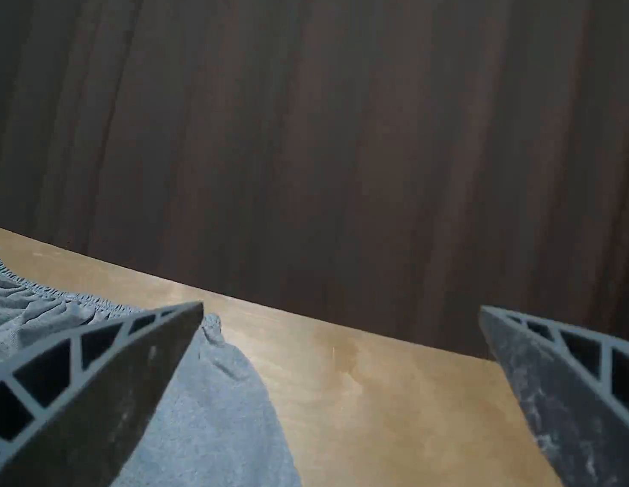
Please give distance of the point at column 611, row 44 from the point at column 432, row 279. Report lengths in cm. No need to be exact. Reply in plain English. About 79 centimeters, straight-line.
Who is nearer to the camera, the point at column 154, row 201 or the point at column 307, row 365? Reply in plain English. I'd say the point at column 307, row 365.
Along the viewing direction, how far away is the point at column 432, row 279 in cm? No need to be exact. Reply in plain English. 109 centimeters from the camera.
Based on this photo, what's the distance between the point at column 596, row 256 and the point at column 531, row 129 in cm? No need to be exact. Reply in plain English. It comes to 37 centimeters.
